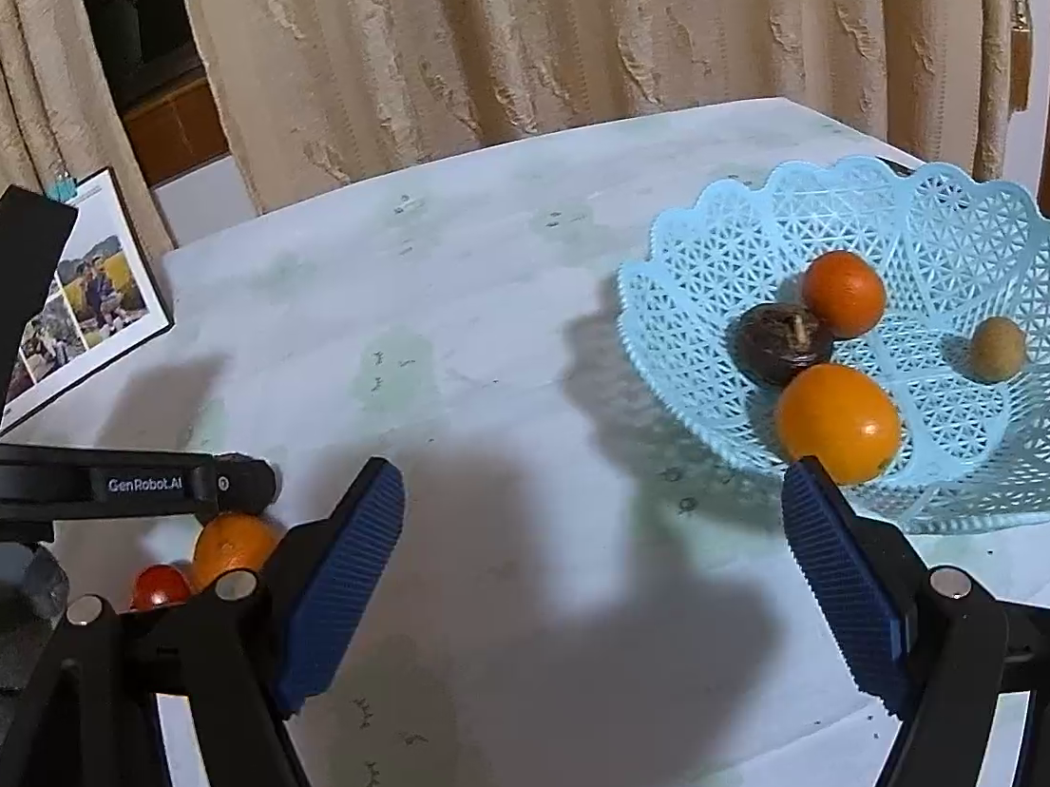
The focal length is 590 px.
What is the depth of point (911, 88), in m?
0.76
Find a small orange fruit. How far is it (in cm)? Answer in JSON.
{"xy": [833, 412], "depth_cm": 16.6}
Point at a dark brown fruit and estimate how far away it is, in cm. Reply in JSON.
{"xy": [775, 339], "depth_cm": 20.9}
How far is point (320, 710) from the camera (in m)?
0.14
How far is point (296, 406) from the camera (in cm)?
27.0
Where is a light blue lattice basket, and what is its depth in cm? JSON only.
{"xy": [961, 250], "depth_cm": 23.9}
